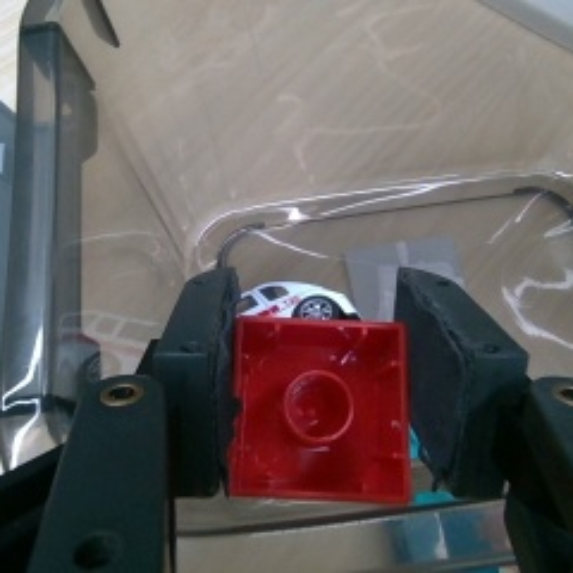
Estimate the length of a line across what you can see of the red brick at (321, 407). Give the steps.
Physical size: about 3.1 cm
Opposite edges: (317, 497), (326, 321)
Size in the image = sqrt((326 - 317)^2 + (497 - 321)^2) = 176 px
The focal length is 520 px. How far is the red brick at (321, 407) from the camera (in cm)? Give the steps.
Distance from the camera = focal length * physical size / size in the image = 520 * 3.1 / 176 = 9.2 cm
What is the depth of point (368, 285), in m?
0.238
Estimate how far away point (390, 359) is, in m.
0.097
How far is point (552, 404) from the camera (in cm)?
6.7
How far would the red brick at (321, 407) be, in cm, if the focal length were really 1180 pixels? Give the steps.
Distance from the camera = focal length * physical size / size in the image = 1180 * 3.1 / 176 = 20.8 cm
